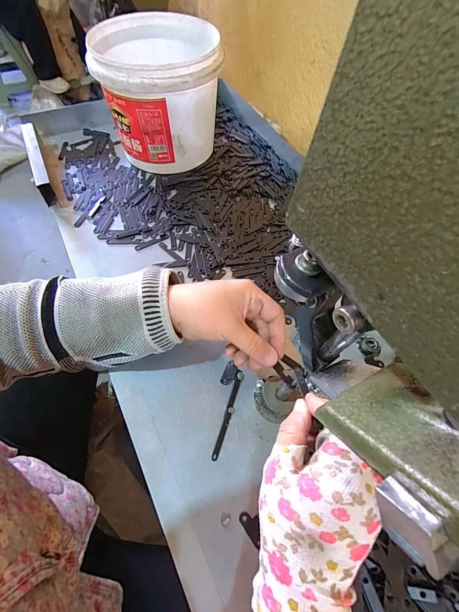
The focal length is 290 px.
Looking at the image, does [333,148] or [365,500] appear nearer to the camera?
[333,148]

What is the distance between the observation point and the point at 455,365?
0.246 ft

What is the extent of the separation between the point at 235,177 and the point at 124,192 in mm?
188

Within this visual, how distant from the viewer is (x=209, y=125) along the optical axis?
443mm

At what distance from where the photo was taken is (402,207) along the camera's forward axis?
0.07 metres

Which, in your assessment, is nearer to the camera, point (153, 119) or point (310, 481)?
point (310, 481)

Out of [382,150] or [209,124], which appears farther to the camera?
[209,124]

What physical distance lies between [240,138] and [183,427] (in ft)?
1.69

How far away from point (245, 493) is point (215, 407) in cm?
8.0

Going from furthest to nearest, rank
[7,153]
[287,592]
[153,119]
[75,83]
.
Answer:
[75,83] > [7,153] > [153,119] > [287,592]

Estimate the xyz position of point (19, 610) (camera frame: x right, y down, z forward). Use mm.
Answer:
(-146, 211, 198)

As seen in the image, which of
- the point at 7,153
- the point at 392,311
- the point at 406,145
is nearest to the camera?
the point at 406,145

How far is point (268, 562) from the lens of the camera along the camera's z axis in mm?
181

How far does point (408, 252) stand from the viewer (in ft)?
0.24

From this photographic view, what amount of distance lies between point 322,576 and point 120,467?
0.45 m

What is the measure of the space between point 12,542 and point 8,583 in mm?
25

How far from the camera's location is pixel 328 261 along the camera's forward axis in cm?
10.1

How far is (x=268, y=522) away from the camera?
187 millimetres

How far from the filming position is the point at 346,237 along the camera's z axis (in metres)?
0.09

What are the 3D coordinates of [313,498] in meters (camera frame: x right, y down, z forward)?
(0.049, 0.113, 0.173)

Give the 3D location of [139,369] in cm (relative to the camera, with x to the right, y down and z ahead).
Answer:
(-10.1, 7.0, 31.6)

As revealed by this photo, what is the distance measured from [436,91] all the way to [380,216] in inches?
1.08

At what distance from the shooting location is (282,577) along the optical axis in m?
0.17
